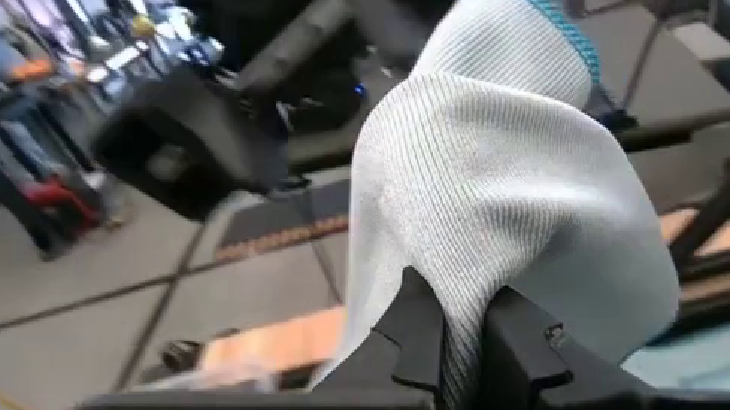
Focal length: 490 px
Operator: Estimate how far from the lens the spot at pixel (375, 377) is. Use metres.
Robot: 0.06
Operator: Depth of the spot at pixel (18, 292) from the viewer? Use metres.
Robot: 3.46
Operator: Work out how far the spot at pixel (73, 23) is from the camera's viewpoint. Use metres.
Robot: 4.21
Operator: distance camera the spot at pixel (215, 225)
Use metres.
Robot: 3.29
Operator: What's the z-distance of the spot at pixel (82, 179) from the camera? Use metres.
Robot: 3.99
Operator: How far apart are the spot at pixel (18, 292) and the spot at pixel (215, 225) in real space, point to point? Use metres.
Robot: 1.44
